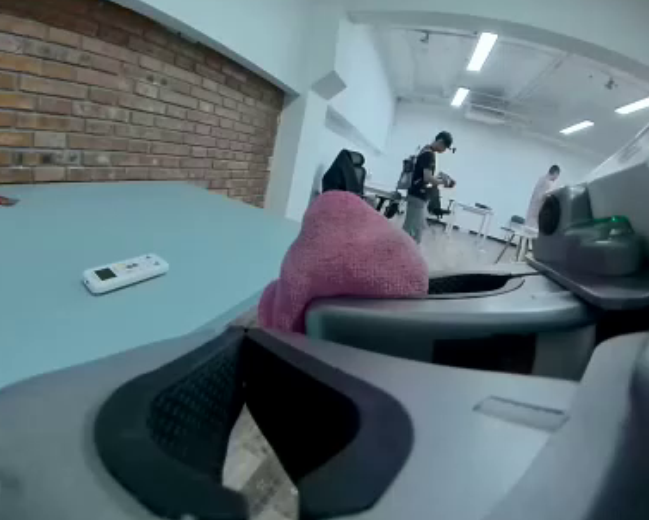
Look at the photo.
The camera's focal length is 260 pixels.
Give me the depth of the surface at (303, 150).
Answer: 184 cm
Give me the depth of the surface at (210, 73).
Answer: 97 cm
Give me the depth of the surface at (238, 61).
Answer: 102 cm
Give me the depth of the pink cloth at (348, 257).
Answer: 12 cm
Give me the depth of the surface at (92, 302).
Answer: 26 cm
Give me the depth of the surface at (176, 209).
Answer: 68 cm
